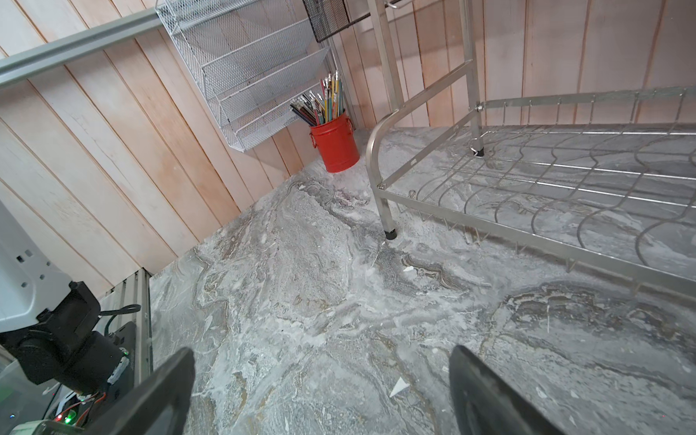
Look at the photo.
Q1. Please tell me the depth of point x=610, y=170 as seen from the camera. Measure in m.
A1. 0.360m or so.

Q2. Which is closer: point x=601, y=7, point x=505, y=269?
A2. Pretty sure it's point x=505, y=269.

Q3. Depth of point x=240, y=1 from the viewer in m?
A3. Point x=240, y=1 sits about 0.534m away.

